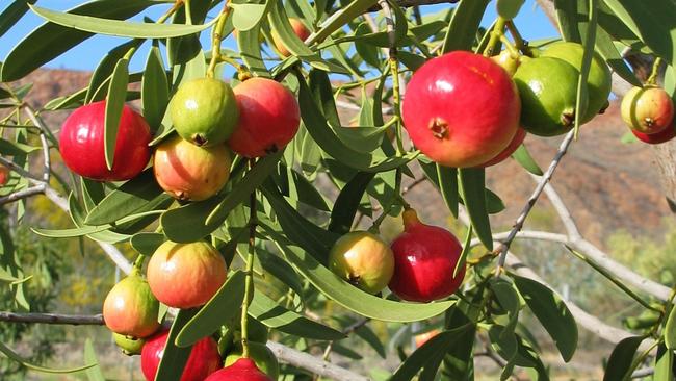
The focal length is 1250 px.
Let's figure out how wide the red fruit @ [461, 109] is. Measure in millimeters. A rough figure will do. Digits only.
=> 25
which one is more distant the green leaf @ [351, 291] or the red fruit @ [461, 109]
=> green leaf
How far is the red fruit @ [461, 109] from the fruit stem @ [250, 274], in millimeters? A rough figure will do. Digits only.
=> 75
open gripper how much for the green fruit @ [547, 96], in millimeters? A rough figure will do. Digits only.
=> 18
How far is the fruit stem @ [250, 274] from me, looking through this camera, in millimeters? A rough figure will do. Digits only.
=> 310
